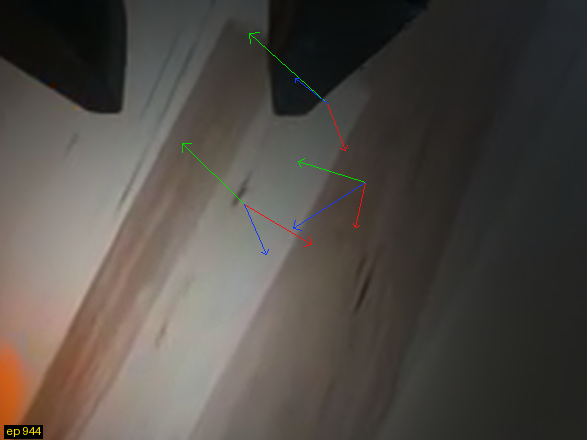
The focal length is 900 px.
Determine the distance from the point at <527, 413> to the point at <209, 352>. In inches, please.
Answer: 3.3 in.
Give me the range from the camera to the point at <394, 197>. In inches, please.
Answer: 9.4 in.
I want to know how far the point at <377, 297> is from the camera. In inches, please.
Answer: 9.3 in.
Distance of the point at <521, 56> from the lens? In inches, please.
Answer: 9.3 in.
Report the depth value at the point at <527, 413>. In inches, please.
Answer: 9.2 in.
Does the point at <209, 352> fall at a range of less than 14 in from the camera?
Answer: Yes.
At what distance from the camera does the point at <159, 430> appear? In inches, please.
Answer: 9.5 in.
